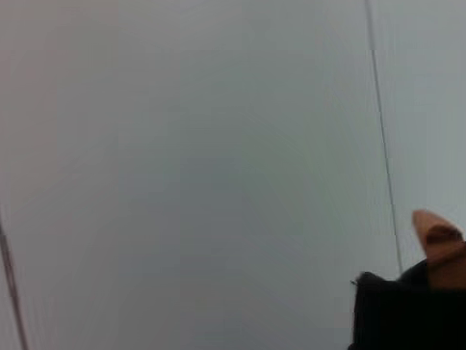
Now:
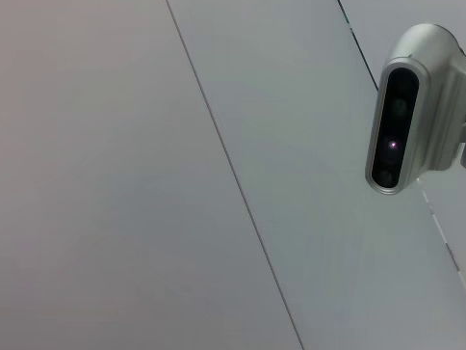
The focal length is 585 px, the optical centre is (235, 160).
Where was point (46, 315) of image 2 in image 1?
[179, 35]
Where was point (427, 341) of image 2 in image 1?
out of view
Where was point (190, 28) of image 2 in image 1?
out of view
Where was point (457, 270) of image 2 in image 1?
out of view
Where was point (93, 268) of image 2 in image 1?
[222, 5]
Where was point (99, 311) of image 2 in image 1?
[222, 46]
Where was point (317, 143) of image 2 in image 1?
out of view
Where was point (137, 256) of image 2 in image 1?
[260, 6]
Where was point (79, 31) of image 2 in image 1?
out of view
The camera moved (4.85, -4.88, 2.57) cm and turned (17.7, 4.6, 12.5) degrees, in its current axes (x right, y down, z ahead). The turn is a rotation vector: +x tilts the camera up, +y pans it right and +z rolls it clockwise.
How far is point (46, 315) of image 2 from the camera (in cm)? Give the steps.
In image 1: (179, 35)
Lens distortion: small
Corrected for the turn = (179, 35) rotated by (-17.7, -4.6, -12.5) degrees = (126, 236)
Disparity in x = 126 − 46 = 80 px
Pixels from centre = 126 − 235 = -109 px
Depth = (focal length × move right − pixels from centre × move ahead) / disparity = (585 × 4.85 − (-109) × 2.57) / 80 = (2837.25 − (-280.13)) / 80 = 3117.38 / 80 = 39.0 cm
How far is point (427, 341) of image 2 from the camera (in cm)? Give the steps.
In image 1: out of view, so can't triangulate
Depth ≈ 73.0 cm
